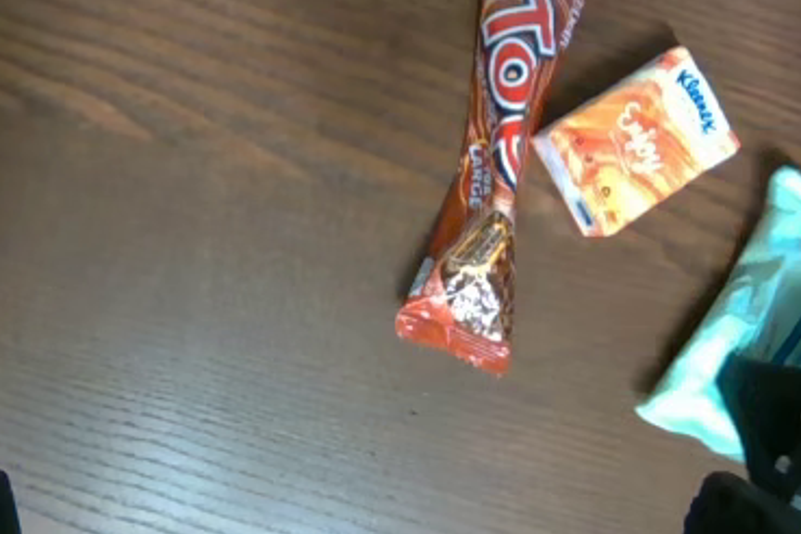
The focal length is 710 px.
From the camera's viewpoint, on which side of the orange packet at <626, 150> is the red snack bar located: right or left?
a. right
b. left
b. left
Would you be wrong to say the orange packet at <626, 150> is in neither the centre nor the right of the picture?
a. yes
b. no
a. yes
